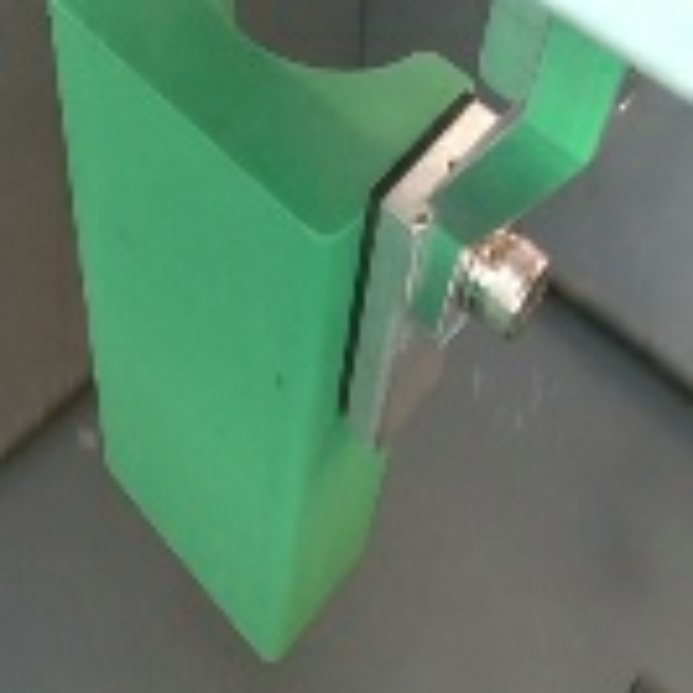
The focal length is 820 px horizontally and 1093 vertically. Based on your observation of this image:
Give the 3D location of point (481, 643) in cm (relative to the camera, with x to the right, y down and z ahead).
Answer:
(4.7, 7.9, 29.6)

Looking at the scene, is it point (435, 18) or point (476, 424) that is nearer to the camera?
point (476, 424)

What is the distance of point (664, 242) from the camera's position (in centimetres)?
36.2

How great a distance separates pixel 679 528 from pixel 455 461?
0.279 feet

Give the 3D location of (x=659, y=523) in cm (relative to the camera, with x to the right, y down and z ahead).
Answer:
(11.8, 5.1, 33.1)

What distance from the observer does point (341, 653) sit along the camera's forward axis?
286 mm

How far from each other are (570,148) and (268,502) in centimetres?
7.1

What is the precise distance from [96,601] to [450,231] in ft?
0.719

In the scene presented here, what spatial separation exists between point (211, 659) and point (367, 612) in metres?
0.058

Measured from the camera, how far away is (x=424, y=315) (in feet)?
0.372

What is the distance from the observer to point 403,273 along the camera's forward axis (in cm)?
11.0

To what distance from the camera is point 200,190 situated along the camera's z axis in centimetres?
11.8

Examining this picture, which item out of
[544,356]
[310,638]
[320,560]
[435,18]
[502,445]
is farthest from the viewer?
[435,18]

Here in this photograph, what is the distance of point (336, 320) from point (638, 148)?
285 millimetres

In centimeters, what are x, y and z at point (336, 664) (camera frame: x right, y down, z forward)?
(-0.4, 8.4, 28.3)

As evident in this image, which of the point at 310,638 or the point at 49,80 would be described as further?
the point at 49,80

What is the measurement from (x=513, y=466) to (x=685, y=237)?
10.1 cm

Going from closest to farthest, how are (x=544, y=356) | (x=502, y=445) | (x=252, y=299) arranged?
(x=252, y=299)
(x=502, y=445)
(x=544, y=356)

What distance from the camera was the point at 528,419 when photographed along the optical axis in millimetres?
349

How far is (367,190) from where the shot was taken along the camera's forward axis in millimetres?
111

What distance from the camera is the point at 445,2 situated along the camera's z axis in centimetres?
40.2

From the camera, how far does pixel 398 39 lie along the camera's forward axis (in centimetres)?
41.0
